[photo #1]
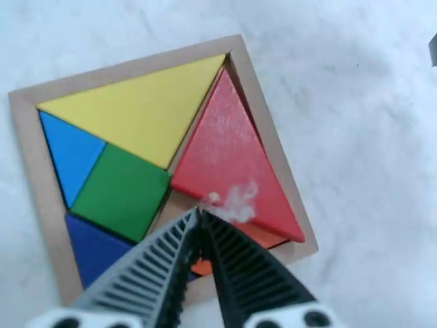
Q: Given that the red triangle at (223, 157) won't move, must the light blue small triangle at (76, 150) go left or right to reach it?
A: right
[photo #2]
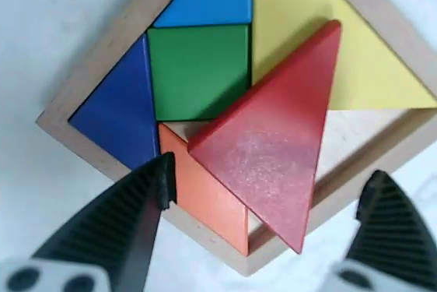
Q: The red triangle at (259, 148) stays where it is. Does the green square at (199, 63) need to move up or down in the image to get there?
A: down
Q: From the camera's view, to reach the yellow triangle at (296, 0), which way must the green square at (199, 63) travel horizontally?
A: right
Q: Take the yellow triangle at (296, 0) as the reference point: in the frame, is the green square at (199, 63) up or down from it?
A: down
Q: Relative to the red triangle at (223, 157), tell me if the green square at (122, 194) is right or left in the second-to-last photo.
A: left
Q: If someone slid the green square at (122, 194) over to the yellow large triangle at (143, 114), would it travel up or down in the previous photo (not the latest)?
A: up
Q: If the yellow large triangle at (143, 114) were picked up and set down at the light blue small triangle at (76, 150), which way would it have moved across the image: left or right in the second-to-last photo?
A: left
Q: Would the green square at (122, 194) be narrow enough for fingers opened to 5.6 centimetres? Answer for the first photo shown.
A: yep
